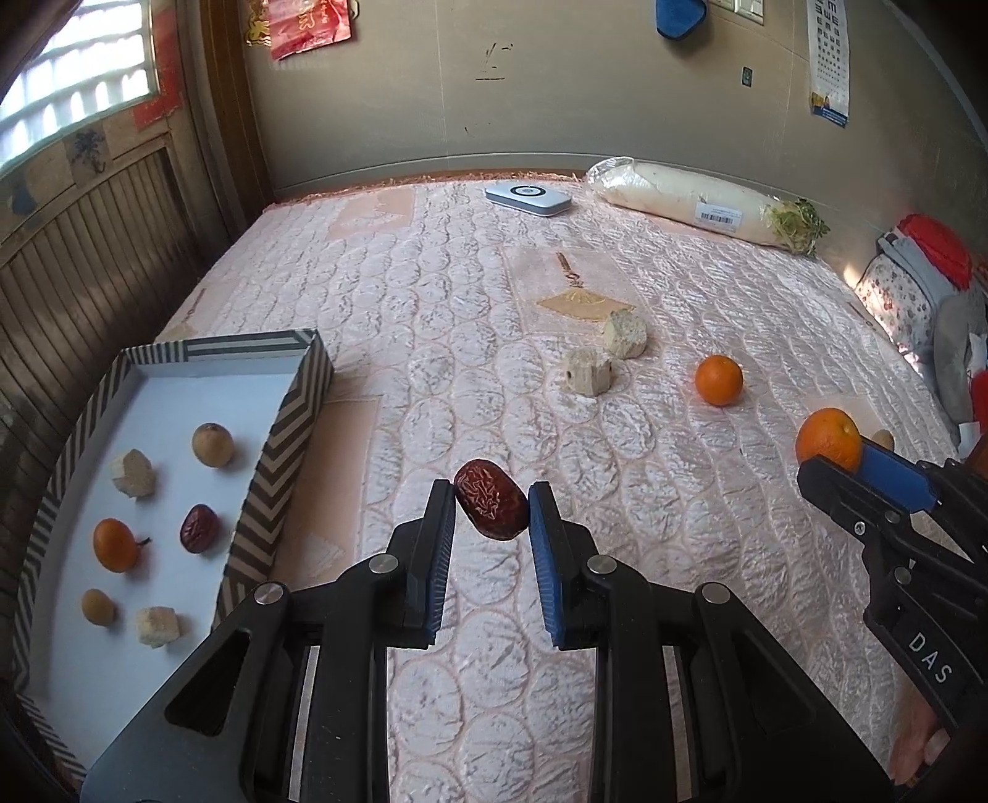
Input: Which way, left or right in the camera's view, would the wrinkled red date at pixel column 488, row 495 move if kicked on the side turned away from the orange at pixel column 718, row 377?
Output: right
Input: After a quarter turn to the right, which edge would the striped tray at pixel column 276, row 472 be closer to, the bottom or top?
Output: top
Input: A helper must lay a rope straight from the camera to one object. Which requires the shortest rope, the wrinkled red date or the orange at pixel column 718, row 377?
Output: the wrinkled red date
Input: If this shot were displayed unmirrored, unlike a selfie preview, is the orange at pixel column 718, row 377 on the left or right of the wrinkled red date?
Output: right
